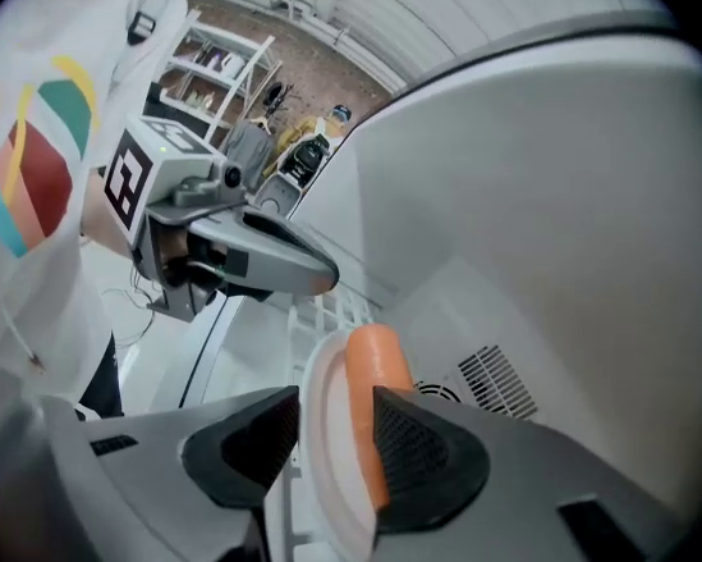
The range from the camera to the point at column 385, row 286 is 272 millimetres.
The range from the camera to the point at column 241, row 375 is 307 millimetres.
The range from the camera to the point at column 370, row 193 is 201 millimetres.
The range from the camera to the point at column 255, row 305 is 253 millimetres.
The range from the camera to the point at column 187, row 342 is 322 millimetres.
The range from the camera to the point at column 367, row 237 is 229 millimetres.
